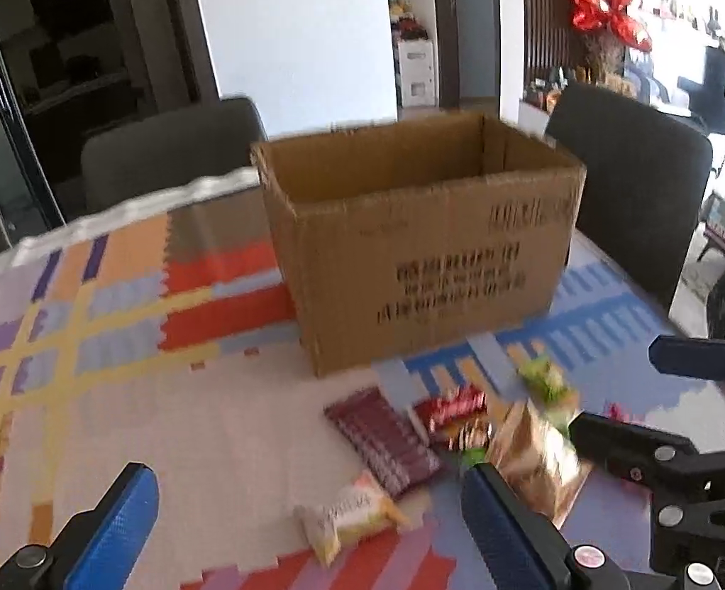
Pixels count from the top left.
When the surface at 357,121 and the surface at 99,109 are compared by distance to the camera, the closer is the surface at 357,121.
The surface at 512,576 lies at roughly 3 inches from the camera.
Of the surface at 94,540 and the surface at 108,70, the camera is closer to the surface at 94,540.
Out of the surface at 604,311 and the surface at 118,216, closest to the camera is the surface at 604,311.
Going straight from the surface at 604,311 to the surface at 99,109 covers 137 inches.
